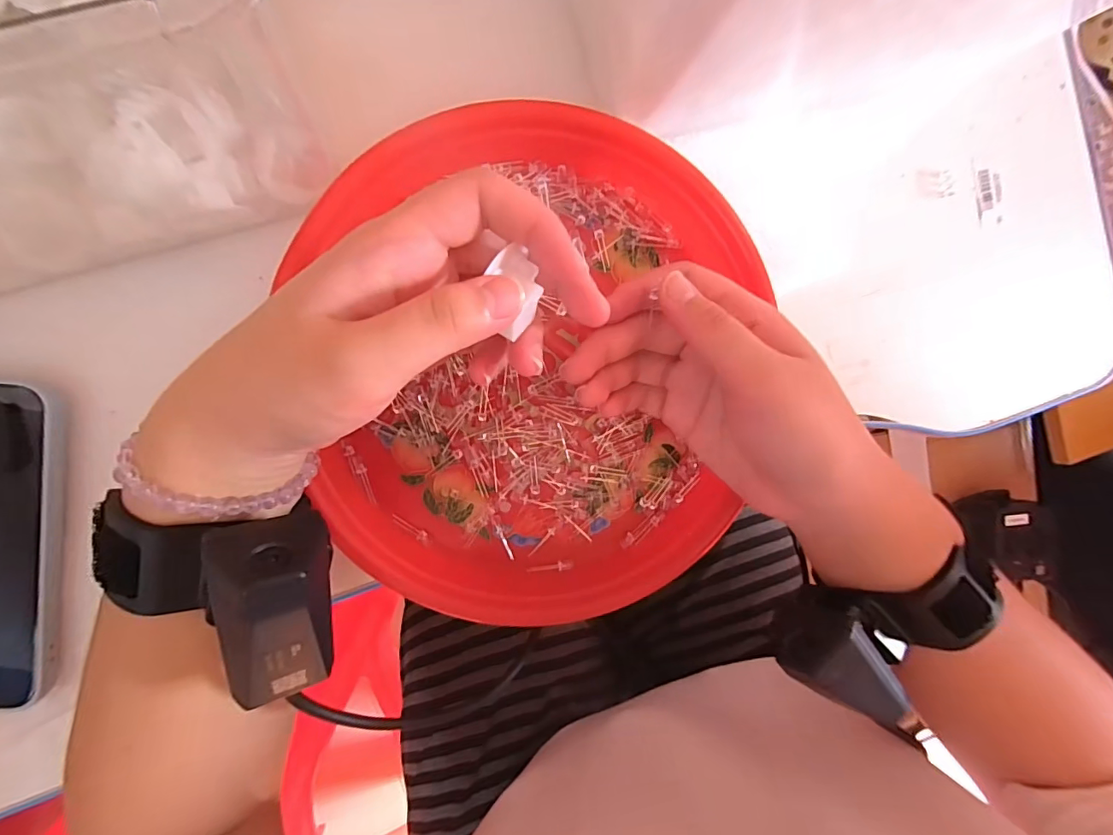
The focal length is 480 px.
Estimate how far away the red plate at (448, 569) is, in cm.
23.4
